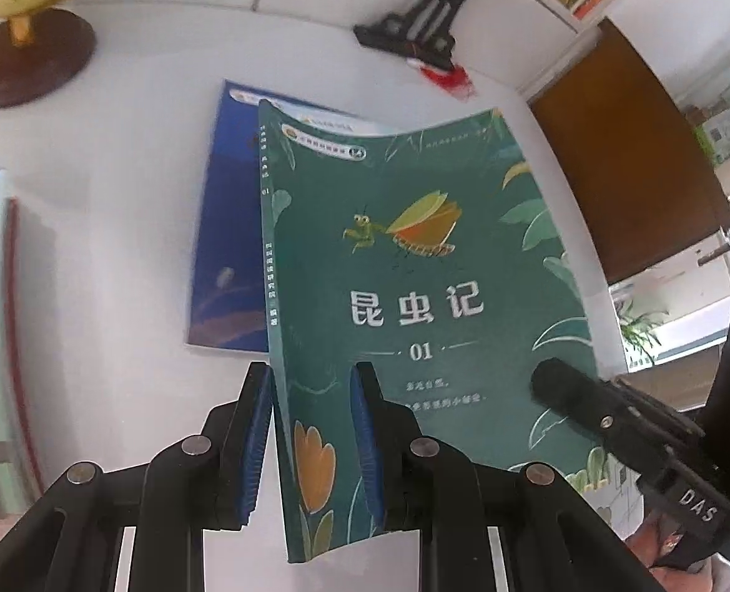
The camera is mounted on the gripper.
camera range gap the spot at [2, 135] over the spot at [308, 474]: 53 mm.
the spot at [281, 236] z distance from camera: 149 mm.
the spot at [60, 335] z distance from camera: 164 mm.
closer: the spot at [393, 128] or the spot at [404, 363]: The spot at [404, 363].
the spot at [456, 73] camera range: 480 mm.
